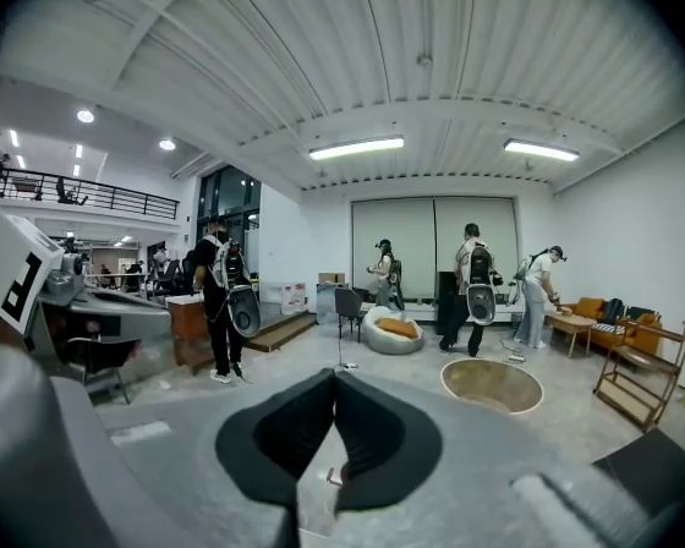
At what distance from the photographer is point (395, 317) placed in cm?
266.1

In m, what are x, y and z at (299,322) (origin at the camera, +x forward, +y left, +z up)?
(3.256, 0.788, -0.883)

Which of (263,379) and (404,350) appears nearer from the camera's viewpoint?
(263,379)

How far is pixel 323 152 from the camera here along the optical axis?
208.0 cm

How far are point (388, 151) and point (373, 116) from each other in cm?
93.1

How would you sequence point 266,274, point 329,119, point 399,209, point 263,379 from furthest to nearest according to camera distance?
1. point 266,274
2. point 399,209
3. point 329,119
4. point 263,379

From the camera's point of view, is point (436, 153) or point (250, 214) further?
point (250, 214)

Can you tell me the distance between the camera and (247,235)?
4971 millimetres

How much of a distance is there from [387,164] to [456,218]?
1736 mm

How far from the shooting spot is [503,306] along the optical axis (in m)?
3.00

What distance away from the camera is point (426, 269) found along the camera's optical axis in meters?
3.56

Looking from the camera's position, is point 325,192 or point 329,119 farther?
point 325,192

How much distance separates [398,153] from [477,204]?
6.530 ft

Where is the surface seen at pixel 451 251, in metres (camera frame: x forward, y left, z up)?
(3.391, -2.162, 0.452)

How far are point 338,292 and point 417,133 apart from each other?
8.063 ft

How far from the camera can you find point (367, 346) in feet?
8.05

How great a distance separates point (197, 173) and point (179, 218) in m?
1.93

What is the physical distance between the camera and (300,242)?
13.545 ft

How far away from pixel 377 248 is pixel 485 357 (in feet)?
8.90

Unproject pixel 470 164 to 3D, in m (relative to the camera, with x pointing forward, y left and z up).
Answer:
(2.632, -2.233, 1.904)

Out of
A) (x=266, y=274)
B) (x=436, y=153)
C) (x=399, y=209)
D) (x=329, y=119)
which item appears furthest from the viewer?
(x=266, y=274)

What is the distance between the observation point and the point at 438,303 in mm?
2924

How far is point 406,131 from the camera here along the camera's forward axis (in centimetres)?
204.8
